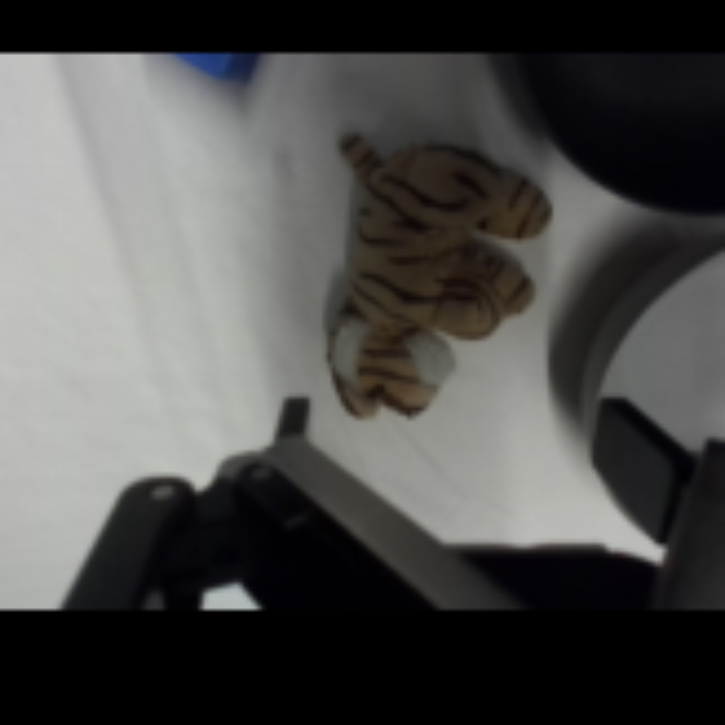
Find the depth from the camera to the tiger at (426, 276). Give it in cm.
Roughly 26.1 centimeters.

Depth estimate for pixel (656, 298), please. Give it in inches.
Depth: 9.8 inches.

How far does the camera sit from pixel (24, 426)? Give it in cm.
Estimated at 32.5 centimeters.

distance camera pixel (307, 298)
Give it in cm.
Depth: 29.4 centimeters.

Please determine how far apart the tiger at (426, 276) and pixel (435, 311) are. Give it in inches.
It comes to 0.8 inches.

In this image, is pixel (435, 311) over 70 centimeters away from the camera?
No.

